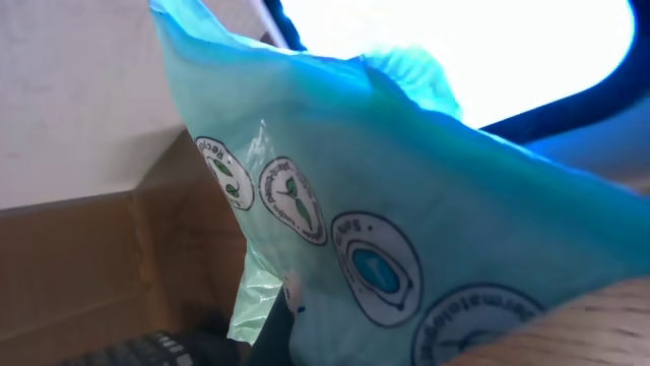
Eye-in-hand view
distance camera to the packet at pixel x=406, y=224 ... 0.057 meters
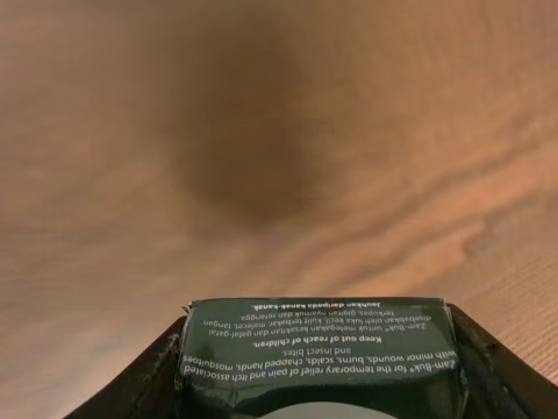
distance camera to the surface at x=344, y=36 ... 0.195 meters
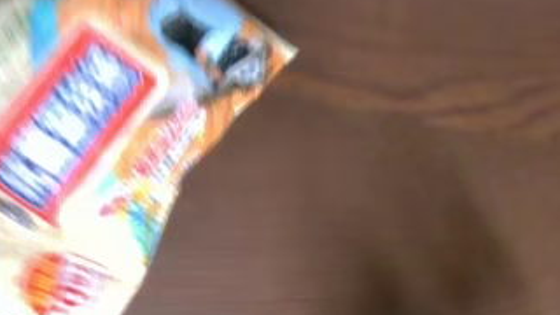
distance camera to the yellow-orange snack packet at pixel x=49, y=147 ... 0.262 meters
